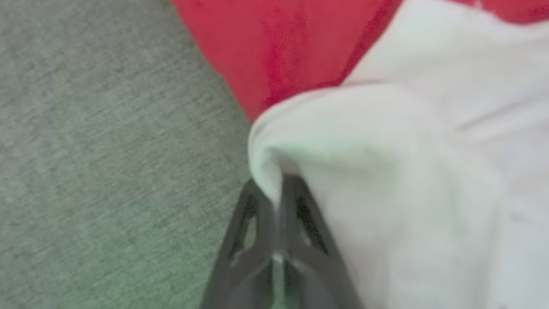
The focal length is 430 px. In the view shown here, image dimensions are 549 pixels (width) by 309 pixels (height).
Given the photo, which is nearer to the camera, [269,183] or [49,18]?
[269,183]

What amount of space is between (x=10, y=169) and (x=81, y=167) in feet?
0.067

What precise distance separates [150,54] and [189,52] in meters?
0.011

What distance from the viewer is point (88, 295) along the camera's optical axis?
0.365 ft

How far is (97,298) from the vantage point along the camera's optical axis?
0.364 feet

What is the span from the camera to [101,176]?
0.113 m

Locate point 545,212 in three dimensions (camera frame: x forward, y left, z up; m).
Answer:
(0.097, -0.063, -0.013)

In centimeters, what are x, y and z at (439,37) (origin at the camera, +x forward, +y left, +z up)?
(10.2, -4.0, 2.9)

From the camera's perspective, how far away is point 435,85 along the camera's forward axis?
101 millimetres

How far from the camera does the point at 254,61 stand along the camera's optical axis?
0.344ft

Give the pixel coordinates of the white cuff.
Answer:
(420, 190)

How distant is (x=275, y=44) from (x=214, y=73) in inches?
0.73

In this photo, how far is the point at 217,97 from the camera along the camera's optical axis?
112mm

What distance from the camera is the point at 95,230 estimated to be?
112 millimetres

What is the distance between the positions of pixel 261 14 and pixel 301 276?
6.4 cm

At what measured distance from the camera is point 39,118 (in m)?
0.116
